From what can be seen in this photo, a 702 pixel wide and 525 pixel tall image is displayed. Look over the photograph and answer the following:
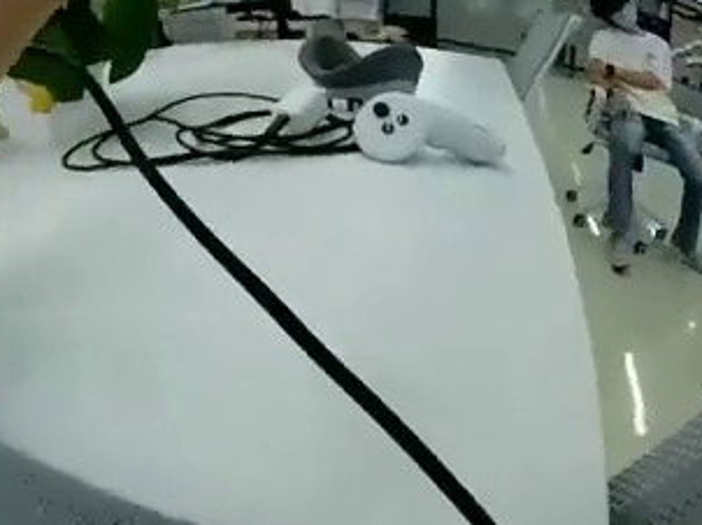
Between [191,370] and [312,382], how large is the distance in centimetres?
5.1

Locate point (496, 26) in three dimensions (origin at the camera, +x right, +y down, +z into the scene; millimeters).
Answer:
(1783, -2884, 5291)

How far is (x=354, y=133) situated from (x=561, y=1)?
6120 mm

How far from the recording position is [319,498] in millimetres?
148

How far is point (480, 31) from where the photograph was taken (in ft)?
17.549

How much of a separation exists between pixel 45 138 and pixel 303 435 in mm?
556

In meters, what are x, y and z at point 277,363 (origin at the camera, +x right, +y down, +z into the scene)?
(-0.031, 0.042, 0.203)

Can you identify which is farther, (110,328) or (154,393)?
(110,328)

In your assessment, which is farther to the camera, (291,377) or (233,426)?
(291,377)

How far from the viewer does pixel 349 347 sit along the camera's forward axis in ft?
0.709

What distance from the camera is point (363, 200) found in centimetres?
35.4

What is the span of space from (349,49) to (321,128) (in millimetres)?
251

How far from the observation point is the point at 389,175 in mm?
405

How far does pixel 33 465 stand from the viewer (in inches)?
5.59

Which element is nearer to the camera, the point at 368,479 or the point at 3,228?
the point at 368,479

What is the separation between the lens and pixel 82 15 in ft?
1.312

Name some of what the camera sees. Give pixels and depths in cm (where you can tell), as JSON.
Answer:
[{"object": "black cable", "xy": [335, 377]}, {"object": "plant", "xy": [110, 19], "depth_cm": 41.5}, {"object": "white table", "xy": [331, 298], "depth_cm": 24.7}]

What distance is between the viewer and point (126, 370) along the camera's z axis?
0.627 feet
